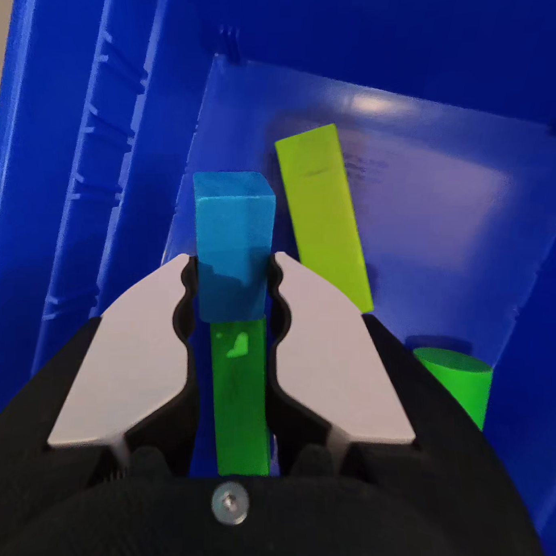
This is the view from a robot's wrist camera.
The picture puts the spot at column 326, row 70 at a depth of 160 mm.
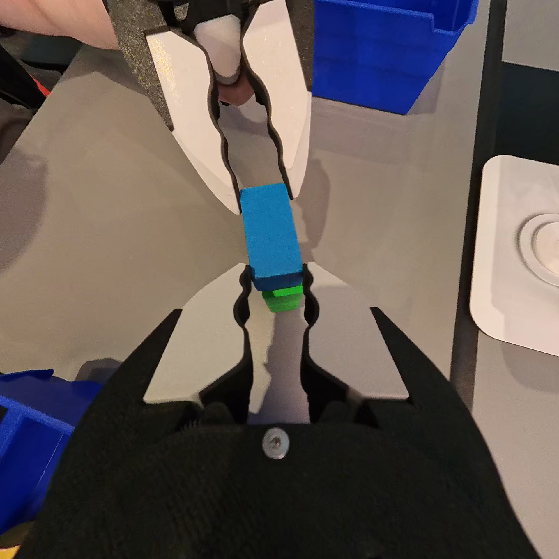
The picture puts the spot at column 348, row 383 at a depth of 66 mm.
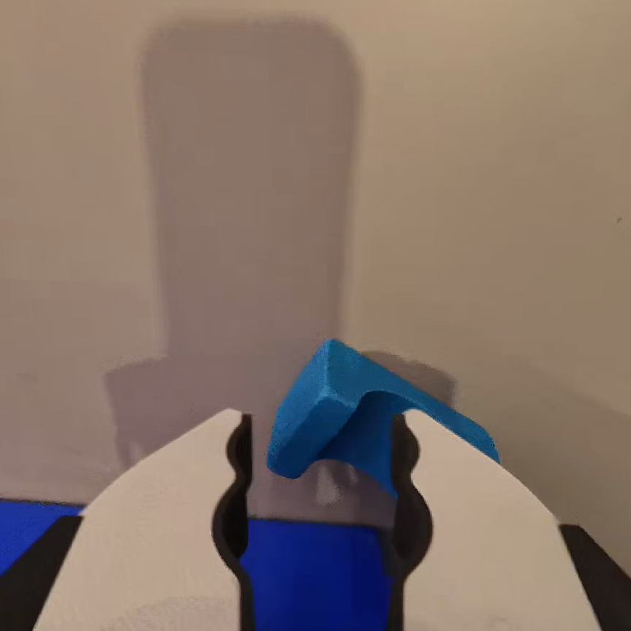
The picture puts the spot at column 258, row 418 at a depth of 179 mm.
